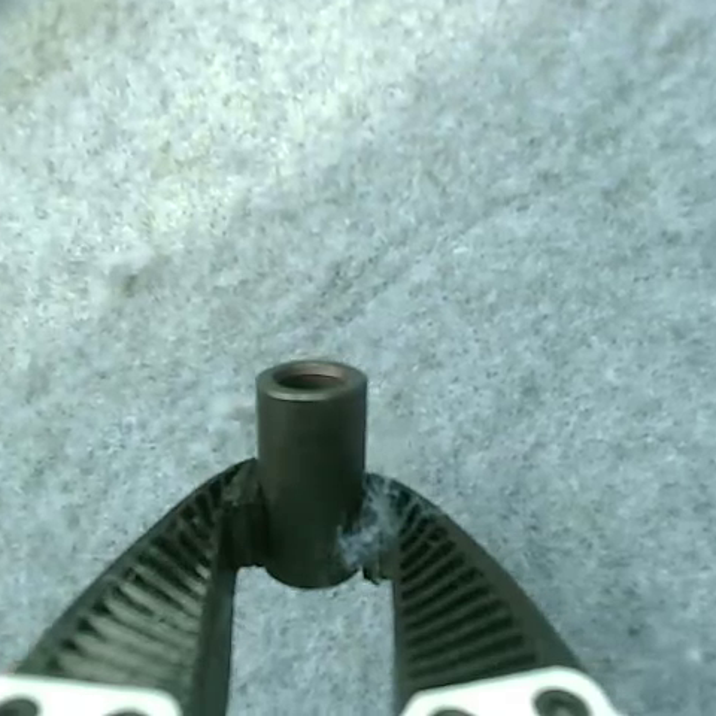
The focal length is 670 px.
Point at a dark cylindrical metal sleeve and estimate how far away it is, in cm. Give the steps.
Position in the image: (311, 402)
Endpoints: (311, 361), (311, 586)
Size in pixels = 586 - 361 = 225 px
Real size ≈ 3.7 cm
Depth = focal length · real size / size in pixels = 670 · 3.7 / 225 = 11.0 cm
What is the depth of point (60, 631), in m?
0.08
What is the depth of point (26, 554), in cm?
17.6
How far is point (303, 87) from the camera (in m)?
0.17
